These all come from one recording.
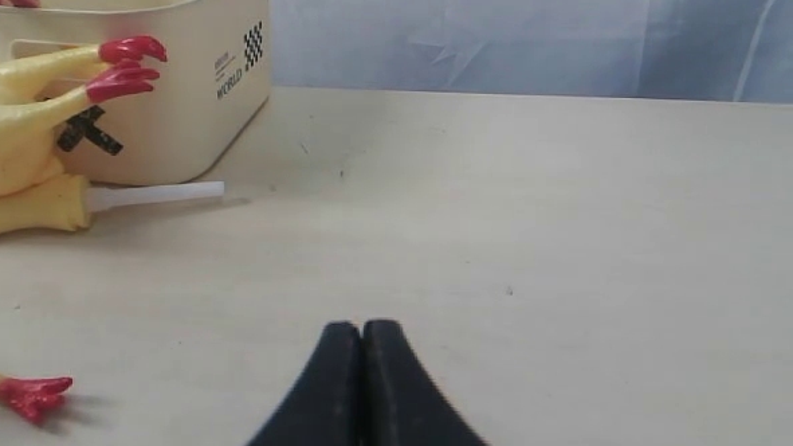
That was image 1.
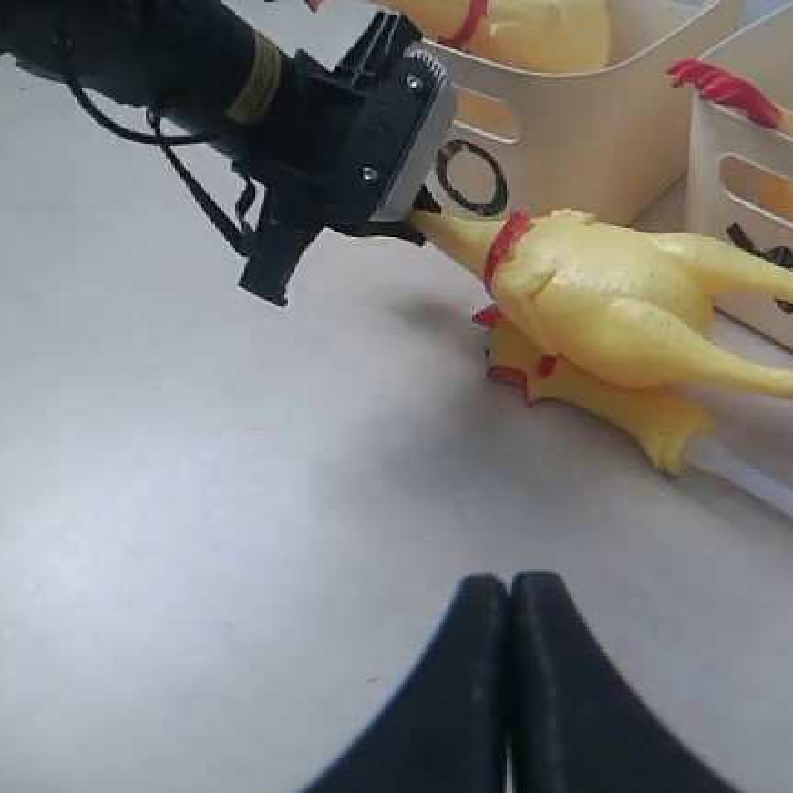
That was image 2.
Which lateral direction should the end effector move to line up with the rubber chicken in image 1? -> left
